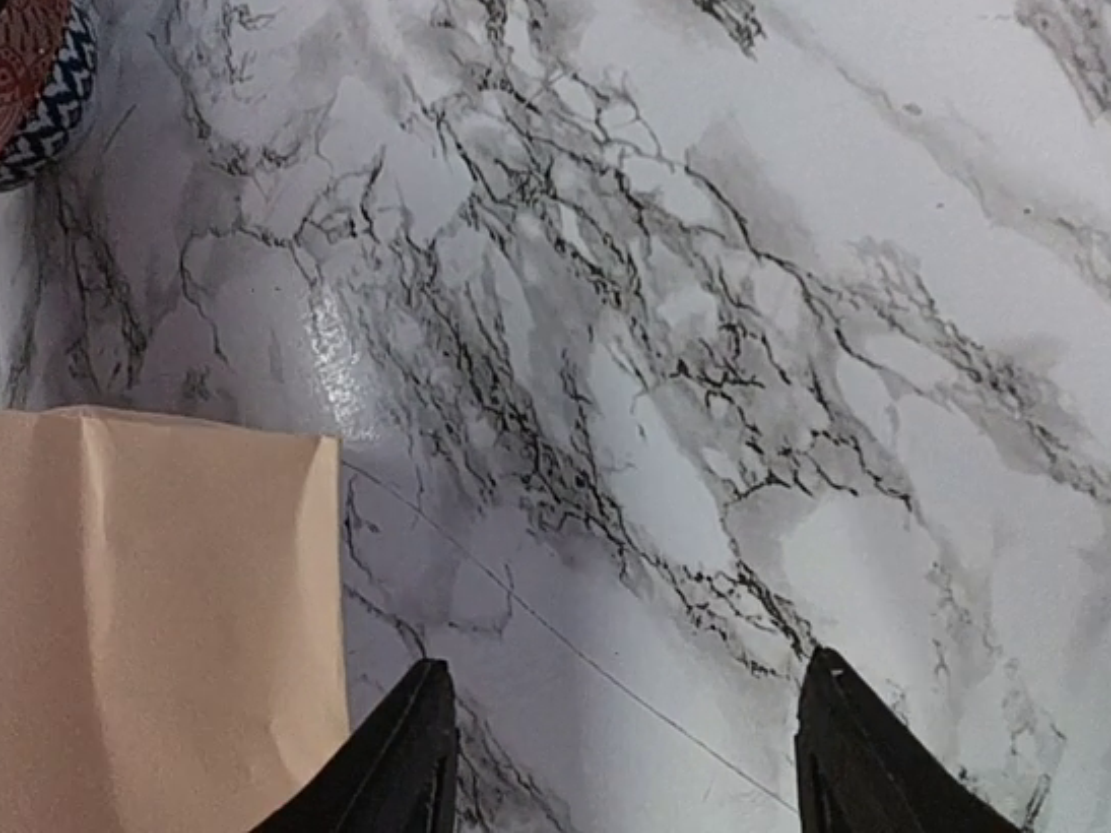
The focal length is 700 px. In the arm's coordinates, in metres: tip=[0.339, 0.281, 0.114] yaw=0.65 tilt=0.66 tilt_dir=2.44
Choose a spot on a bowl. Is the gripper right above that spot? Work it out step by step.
Bowl: pixel (41, 59)
Going straight down, the gripper lands at: (684, 587)
Error right in the image ~ -0.262 m
Error up in the image ~ 0.198 m
Image right, in the arm's axes = (cos(yaw), sin(yaw)) = (cos(0.65), sin(0.65)) = (0.796, 0.605)
Image up, in the arm's axes = (-sin(yaw), cos(yaw)) = (-0.605, 0.796)
Move = error right * image right + error up * image up = -0.262 * (0.796, 0.605) + 0.198 * (-0.605, 0.796) = (-0.328, -0.001) m
New position = tip + move = (0.339, 0.281) + (-0.328, -0.001) = (0.011, 0.280) m
Distance to move = sqrt((-0.328)**2 + (-0.001)**2) = 0.328 m
Lined up (within 0.02 m)? 0.328 >= 0.02, so no
